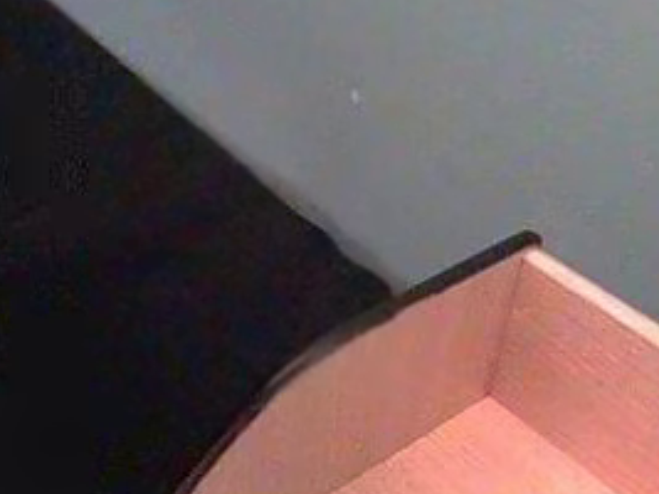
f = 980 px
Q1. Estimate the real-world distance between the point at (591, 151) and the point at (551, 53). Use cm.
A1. 3.7 centimeters

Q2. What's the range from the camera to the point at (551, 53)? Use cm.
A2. 35.1 centimeters

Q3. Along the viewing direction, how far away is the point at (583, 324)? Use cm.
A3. 25.5 centimeters

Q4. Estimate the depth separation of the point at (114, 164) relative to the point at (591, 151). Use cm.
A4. 19.3 centimeters

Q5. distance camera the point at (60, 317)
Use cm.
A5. 43.8 centimeters

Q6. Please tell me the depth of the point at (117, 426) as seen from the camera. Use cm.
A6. 38.7 centimeters

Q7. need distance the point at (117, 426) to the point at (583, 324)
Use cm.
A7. 20.7 centimeters

